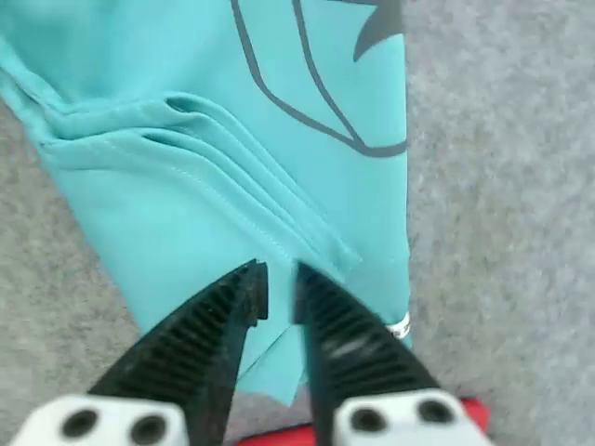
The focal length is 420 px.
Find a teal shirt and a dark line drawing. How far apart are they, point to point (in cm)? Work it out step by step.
Teal shirt: at (211, 135), depth ≈ 15.7 cm
Dark line drawing: at (370, 37), depth ≈ 14.8 cm
Gap across the image ≈ 6.6 cm
Depth gap = 15.7 - 14.8 = 0.9 cm
Total distance = sqrt(gap across the image^2 + depth gap^2) = sqrt(6.6^2 + 0.9^2) = 6.7 cm
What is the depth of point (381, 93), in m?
0.15
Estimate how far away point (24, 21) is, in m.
0.14
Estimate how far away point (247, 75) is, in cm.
15.5
